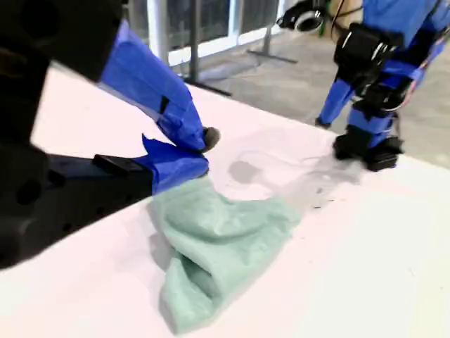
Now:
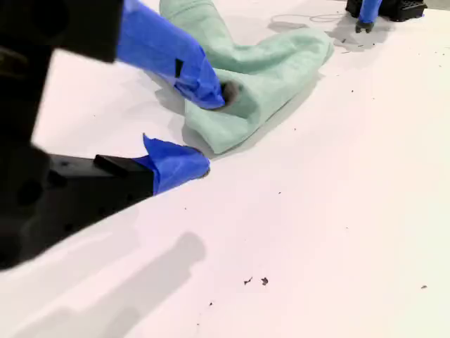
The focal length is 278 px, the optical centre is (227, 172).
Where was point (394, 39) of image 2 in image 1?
[363, 195]
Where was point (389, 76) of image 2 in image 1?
[344, 250]
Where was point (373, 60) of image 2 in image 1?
[337, 225]
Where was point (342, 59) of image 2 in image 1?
[312, 218]
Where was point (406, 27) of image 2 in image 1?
[379, 177]
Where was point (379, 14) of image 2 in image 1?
[360, 155]
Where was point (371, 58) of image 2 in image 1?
[337, 220]
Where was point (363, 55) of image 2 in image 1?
[331, 216]
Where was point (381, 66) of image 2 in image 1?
[341, 234]
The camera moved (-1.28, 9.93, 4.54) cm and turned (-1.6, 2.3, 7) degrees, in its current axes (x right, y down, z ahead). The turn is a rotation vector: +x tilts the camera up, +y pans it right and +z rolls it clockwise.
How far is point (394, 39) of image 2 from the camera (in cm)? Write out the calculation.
Same point in image 1: (363, 195)
Lens distortion: small
Without the rotation = (363, 195) rotated by (1.6, -2.3, -7) degrees = (351, 171)
Shift in y = 171 - 39 = 132 px
Pixels from centre = 171 - 172 = -1 px
Depth = (focal length × move down - pixels from centre × move ahead) / shift = (278 × 9.93 - (-1) × 4.54) / 132 = (2760.54 - (-4.54)) / 132 = 2765.08 / 132 = 20.9 cm
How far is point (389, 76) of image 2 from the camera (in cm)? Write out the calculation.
Same point in image 1: (344, 250)
Lens distortion: small
Without the rotation = (344, 250) rotated by (1.6, -2.3, -7) degrees = (338, 227)
Shift in y = 227 - 76 = 151 px
Pixels from centre = 227 - 172 = 55 px
Depth = (focal length × move down - pixels from centre × move ahead) / shift = (278 × 9.93 - 55 × 4.54) / 151 = (2760.54 - 249.7) / 151 = 2510.84 / 151 = 16.6 cm
